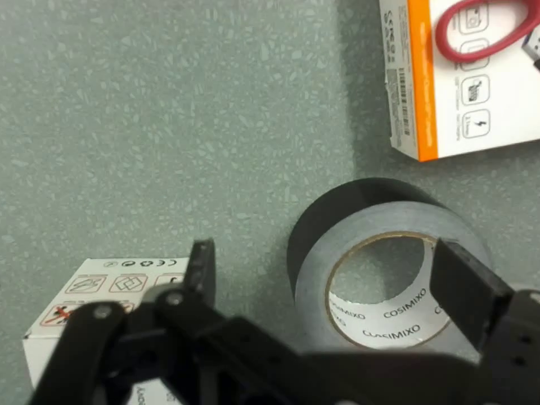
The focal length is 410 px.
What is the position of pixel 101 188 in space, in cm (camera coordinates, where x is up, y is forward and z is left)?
(0.9, 27.3, 11.4)

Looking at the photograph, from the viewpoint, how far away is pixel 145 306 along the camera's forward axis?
118mm

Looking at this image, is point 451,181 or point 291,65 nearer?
point 291,65

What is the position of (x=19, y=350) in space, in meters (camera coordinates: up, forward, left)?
(-0.116, 0.310, 0.196)

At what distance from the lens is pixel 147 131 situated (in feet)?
0.86

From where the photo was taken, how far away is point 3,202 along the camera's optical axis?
27.2 centimetres

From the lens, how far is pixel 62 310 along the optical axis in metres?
0.23

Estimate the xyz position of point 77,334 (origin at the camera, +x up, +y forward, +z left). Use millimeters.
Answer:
(-32, 96, 46)

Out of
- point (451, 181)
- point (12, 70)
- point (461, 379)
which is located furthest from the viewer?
point (451, 181)

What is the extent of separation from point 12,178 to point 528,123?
0.31 metres

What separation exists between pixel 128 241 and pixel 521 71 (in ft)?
0.84

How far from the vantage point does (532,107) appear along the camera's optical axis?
22.7 centimetres

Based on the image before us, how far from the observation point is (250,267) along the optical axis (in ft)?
0.97

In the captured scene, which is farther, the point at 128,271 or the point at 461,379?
the point at 128,271

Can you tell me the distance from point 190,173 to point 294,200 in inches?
2.86

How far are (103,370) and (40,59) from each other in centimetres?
22.9

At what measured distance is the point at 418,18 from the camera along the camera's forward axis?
21.2cm

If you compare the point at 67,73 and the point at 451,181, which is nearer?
the point at 67,73

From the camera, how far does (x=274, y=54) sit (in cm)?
25.4

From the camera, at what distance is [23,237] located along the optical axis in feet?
0.92

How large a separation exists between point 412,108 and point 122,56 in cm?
17.3

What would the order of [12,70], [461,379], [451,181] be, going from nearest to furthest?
1. [461,379]
2. [12,70]
3. [451,181]

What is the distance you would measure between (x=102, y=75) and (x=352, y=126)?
0.16 metres
